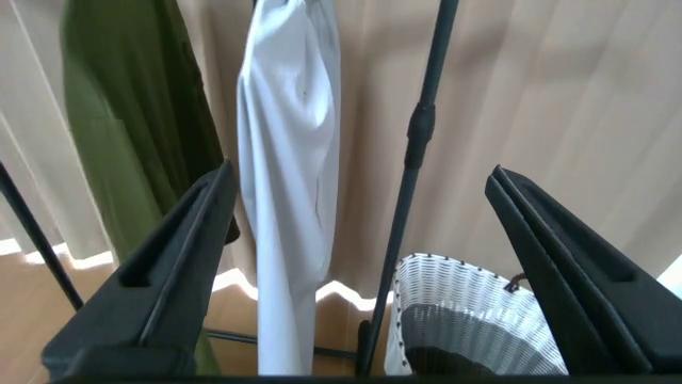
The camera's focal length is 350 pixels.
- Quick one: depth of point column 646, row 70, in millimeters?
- 690 mm
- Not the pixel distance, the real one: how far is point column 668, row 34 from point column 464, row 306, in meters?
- 0.661 m
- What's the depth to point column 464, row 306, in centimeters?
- 77.0 cm
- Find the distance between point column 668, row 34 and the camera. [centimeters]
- 64.2 cm
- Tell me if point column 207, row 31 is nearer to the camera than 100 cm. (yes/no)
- yes
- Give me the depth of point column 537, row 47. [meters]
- 0.656 m
